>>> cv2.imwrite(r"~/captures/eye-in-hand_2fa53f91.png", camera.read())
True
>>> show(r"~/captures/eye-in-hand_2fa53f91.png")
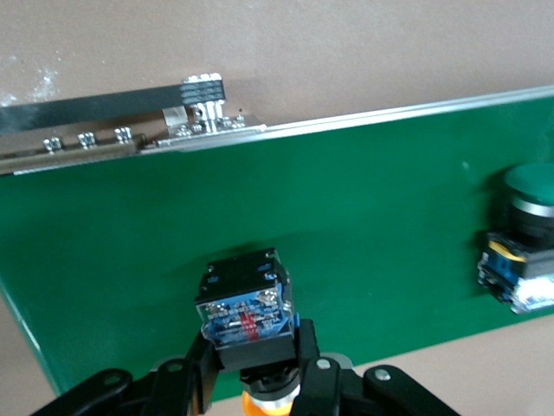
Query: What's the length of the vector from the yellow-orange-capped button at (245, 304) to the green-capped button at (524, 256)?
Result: Roughly 14.7cm.
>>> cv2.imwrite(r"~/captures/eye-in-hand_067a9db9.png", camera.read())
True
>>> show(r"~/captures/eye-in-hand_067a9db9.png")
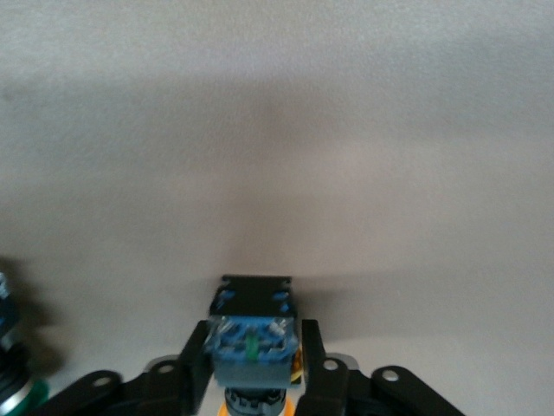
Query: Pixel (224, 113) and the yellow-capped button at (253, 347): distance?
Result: Roughly 8.9cm.
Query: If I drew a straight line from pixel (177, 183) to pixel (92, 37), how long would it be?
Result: Roughly 5.7cm.
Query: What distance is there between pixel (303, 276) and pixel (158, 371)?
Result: Roughly 7.0cm.
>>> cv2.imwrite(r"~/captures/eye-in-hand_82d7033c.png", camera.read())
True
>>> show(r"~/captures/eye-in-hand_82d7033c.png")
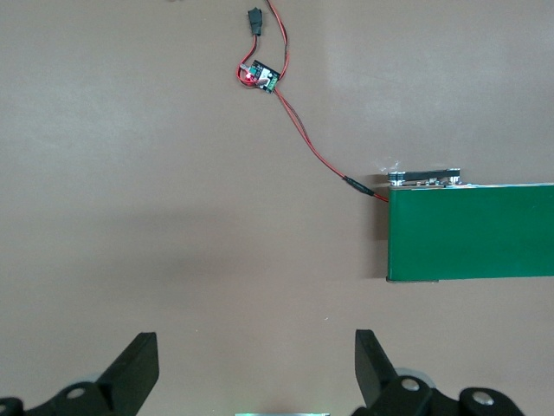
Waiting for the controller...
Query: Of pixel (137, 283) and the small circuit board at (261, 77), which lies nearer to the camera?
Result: The small circuit board at (261, 77).
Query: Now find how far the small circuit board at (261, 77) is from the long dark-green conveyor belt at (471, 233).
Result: Roughly 41.6cm.
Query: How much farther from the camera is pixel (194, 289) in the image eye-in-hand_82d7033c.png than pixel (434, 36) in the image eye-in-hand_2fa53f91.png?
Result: 41.6cm.
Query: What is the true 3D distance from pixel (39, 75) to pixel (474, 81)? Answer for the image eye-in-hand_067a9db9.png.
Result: Roughly 15.4cm.
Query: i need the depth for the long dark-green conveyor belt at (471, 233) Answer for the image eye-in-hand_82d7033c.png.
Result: Roughly 52.2cm.
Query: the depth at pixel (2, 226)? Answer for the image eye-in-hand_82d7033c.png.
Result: Roughly 62.1cm.
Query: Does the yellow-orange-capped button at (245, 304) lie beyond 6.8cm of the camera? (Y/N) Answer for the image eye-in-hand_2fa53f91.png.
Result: Y.
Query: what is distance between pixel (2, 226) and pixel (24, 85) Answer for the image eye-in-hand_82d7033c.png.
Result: Roughly 26.2cm.
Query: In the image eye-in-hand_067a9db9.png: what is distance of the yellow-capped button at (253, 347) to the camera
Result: Roughly 13.0cm.
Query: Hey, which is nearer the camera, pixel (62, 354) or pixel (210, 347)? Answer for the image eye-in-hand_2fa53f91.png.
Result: Pixel (210, 347).
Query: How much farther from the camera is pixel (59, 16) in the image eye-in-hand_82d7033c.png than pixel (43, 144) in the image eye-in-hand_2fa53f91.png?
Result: 40.5cm.
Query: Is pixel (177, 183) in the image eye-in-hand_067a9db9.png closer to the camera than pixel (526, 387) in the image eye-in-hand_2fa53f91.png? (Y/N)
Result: Y.
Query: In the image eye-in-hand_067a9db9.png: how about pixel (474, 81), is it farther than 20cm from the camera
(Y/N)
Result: N.
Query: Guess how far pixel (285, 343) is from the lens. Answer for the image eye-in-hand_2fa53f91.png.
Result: Roughly 14.1cm.
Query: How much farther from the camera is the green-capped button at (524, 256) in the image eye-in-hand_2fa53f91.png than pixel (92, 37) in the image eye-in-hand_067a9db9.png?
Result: 6.0cm.
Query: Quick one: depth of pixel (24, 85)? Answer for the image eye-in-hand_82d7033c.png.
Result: Roughly 57.0cm.
